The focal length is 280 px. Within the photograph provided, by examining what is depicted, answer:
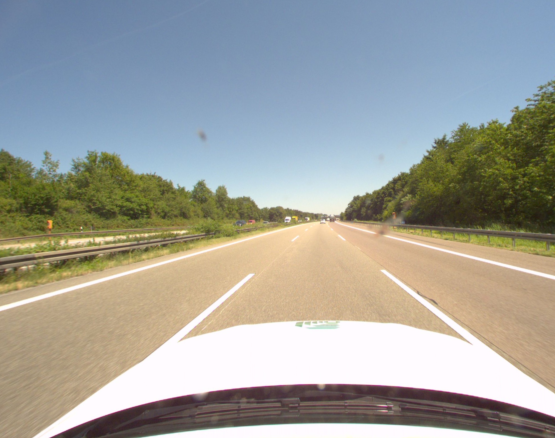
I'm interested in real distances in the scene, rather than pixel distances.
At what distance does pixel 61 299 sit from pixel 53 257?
14.1 ft

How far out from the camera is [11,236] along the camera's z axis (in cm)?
3071

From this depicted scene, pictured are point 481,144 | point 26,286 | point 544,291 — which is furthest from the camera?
point 481,144

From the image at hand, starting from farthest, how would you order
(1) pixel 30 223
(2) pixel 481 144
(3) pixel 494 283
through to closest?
(1) pixel 30 223
(2) pixel 481 144
(3) pixel 494 283

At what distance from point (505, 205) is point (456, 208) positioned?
8.33 m

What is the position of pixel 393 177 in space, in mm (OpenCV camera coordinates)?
(30488, -10606, 68533)

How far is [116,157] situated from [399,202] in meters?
55.0

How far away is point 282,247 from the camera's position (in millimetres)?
15340

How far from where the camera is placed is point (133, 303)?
5537 mm

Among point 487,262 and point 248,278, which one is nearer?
point 248,278

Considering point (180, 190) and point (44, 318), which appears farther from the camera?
point (180, 190)

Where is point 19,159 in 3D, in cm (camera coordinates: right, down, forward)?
(-4919, -1148, 6091)

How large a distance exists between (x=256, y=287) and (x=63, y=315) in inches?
129

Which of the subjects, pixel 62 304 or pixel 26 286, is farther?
pixel 26 286

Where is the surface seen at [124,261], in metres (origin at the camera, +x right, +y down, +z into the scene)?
(-5.45, 1.55, 10.97)

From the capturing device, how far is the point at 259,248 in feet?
48.6

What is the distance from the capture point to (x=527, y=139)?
18.4 meters

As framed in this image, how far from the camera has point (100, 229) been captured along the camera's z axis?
1646 inches

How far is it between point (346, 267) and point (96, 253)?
9170 mm

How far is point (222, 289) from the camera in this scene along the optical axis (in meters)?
6.33

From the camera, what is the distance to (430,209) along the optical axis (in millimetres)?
33534

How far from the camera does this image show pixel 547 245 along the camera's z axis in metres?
11.9

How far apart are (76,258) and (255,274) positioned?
21.9 ft
